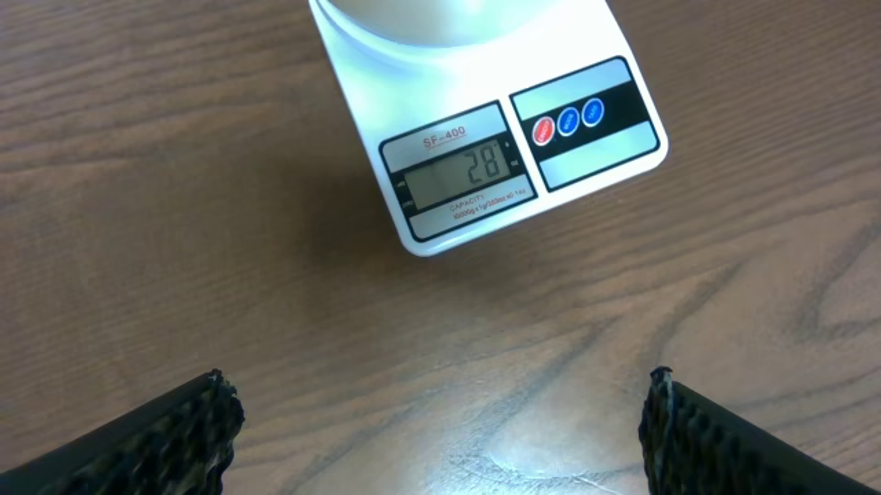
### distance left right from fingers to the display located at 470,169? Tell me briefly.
Looks like 1.5 cm right.

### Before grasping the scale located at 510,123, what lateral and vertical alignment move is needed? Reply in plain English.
Needs 3.6 cm right and 2.9 cm up to point at the scale.

